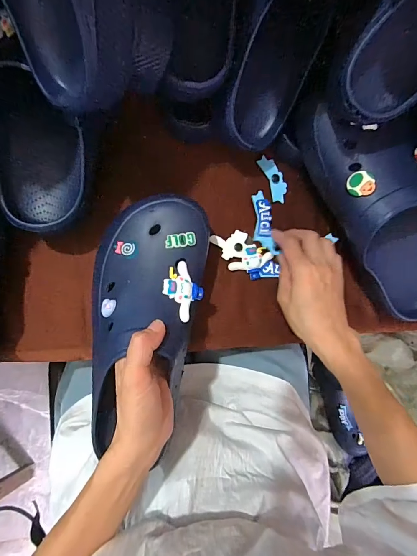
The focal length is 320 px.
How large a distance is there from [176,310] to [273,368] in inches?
10.55

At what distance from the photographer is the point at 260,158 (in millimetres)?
427

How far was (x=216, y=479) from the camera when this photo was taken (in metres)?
0.396

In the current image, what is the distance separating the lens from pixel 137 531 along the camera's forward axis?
311 millimetres

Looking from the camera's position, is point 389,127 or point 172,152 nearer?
point 389,127

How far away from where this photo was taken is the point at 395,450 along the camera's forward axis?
341 millimetres

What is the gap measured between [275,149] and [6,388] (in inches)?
42.58

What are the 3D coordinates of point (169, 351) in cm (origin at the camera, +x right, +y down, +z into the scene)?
(-3.5, 6.6, 29.4)

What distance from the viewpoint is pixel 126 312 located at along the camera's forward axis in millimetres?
315

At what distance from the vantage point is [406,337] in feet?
3.674

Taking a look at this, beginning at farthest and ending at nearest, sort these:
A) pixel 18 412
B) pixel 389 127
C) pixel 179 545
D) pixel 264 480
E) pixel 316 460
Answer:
pixel 18 412 → pixel 316 460 → pixel 264 480 → pixel 389 127 → pixel 179 545

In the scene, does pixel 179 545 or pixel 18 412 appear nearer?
pixel 179 545

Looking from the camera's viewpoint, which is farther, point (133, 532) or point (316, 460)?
point (316, 460)

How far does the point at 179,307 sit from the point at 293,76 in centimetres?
27.8

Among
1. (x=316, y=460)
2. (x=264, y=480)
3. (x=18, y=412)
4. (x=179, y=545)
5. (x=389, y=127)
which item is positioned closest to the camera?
(x=179, y=545)

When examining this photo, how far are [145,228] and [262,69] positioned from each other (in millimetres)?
216

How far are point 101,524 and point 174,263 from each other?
24.0 cm

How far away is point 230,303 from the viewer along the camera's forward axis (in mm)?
410

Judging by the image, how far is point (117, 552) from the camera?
0.282m

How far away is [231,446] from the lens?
16.77 inches

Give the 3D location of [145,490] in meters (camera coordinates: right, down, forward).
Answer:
(-0.075, 0.252, 0.386)

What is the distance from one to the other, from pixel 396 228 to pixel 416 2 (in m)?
0.226

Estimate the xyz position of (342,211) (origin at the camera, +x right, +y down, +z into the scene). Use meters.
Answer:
(0.151, -0.074, 0.365)
